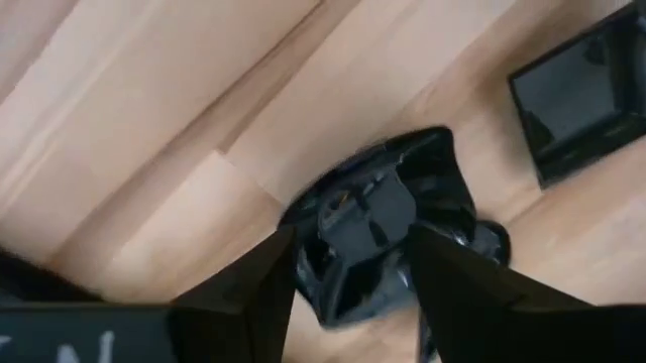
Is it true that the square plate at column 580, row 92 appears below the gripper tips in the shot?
No.
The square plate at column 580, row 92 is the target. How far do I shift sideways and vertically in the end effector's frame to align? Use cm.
It's 10.2 centimeters to the right and 4.5 centimeters up in the gripper's frame.
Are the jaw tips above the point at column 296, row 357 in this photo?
Yes.
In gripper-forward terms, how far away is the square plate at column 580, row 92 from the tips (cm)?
Approximately 5.2 centimeters.
